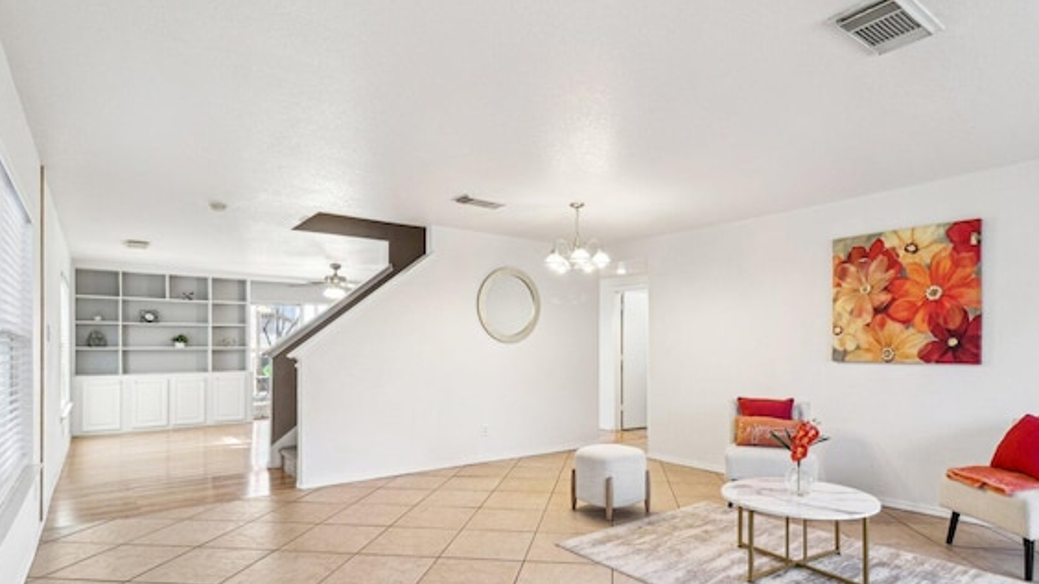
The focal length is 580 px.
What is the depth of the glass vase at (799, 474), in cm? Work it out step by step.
Endpoints: (801, 453), (801, 497)
True size ≈ 24.4 cm
Apparent size = 497 − 453 = 44 px
Distance = focal length × true size ÷ apparent size = 580 × 24.4 ÷ 44 = 321.6 cm
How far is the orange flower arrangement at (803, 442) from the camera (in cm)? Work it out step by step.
Endpoints: (783, 448), (813, 422)
True size ≈ 21.9 cm
Apparent size = √((813 − 783)² + (448 − 422)²) = 40 px
Distance = focal length × true size ÷ apparent size = 580 × 21.9 ÷ 40 = 317.6 cm
